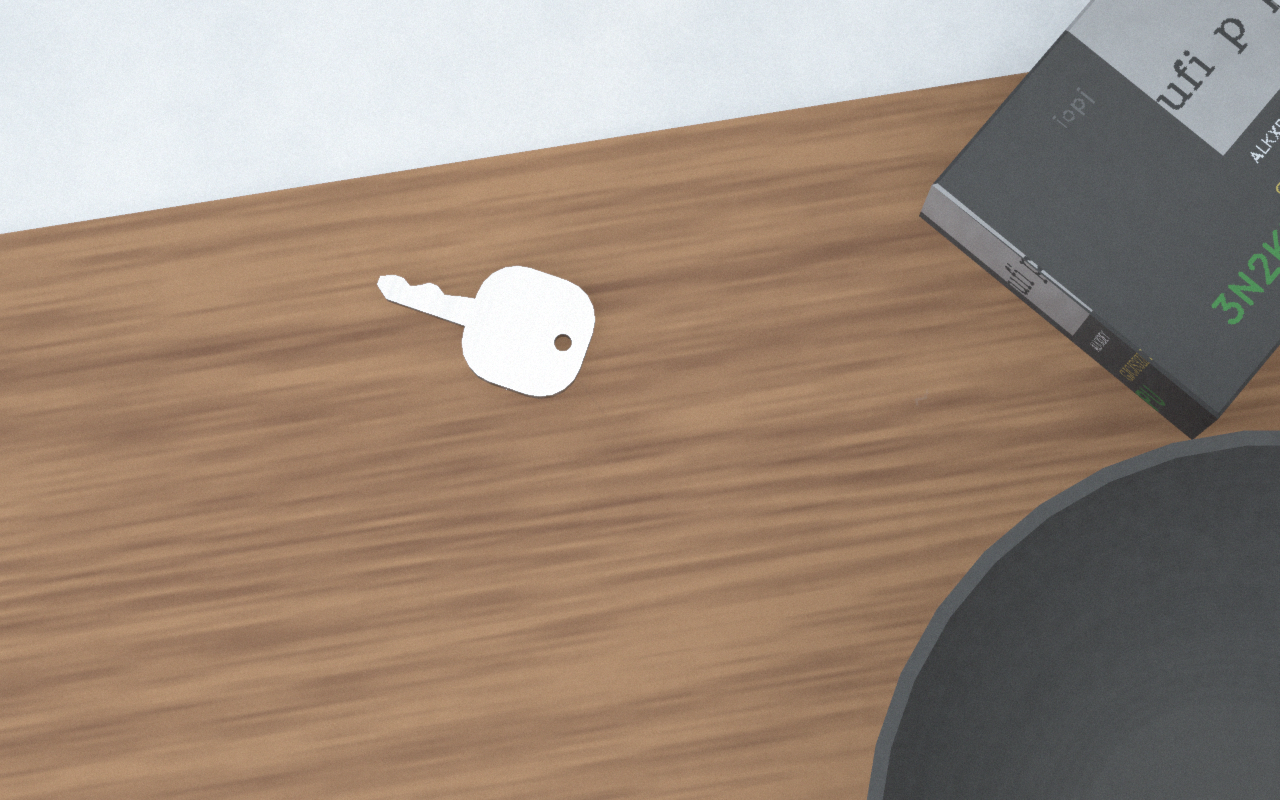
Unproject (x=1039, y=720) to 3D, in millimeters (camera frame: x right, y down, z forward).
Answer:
(84, 67, 594)

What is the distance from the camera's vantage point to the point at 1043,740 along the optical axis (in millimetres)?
596

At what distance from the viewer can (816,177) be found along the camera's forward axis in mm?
625

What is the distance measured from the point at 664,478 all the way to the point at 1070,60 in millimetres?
124

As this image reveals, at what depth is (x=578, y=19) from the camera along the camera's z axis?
633 mm

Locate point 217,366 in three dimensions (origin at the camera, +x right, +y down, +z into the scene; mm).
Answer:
(-92, -7, 618)

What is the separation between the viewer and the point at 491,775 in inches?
23.73

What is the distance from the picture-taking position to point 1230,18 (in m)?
0.60

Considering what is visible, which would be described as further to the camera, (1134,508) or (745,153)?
(745,153)

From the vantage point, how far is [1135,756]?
0.60m

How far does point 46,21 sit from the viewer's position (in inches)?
24.91

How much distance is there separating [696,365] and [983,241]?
2.67 inches

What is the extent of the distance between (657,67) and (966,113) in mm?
69

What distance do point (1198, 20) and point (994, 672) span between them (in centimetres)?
14.5

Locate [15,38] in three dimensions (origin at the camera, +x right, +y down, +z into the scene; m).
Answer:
(-0.139, -0.080, 0.632)

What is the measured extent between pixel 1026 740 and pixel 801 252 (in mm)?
117

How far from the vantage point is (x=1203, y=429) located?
1.973 ft

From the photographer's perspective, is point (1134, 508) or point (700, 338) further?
point (700, 338)

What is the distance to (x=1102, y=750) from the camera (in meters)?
0.60

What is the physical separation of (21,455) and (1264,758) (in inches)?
10.77
